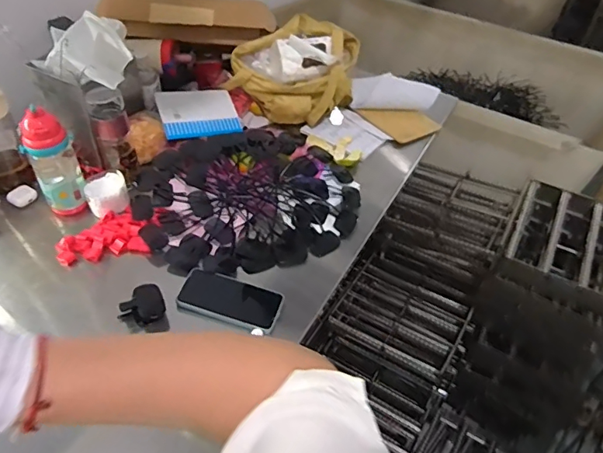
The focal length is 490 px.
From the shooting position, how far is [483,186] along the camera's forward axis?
125.7 centimetres

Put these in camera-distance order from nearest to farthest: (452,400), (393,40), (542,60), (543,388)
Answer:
(543,388) < (452,400) < (542,60) < (393,40)

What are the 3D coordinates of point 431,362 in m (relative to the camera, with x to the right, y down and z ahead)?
(0.328, 0.345, 1.257)

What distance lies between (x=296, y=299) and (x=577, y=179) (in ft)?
2.958

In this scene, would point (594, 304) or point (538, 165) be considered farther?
point (538, 165)

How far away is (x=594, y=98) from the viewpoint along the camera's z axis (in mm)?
1723

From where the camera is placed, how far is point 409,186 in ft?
4.072

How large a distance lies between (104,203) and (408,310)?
83.8 cm

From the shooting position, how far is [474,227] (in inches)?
47.67

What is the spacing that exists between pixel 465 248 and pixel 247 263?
63.0 centimetres

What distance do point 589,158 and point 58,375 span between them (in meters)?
1.310

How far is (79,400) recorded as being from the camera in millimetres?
327

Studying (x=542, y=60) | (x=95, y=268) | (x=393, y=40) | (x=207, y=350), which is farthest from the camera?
(x=393, y=40)

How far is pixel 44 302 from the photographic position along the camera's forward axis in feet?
2.608

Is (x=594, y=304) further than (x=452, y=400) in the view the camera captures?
No

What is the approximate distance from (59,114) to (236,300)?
529 mm

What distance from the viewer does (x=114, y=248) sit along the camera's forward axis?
84.1 centimetres

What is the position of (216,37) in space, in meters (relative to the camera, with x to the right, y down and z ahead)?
(-0.193, -0.430, 1.102)

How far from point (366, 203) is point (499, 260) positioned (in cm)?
43.3

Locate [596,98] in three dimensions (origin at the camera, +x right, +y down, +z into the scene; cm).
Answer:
(100.7, -43.8, 171.9)

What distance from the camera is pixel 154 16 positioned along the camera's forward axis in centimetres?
109.1

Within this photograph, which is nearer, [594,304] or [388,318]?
[594,304]

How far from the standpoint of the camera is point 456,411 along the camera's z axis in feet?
4.646
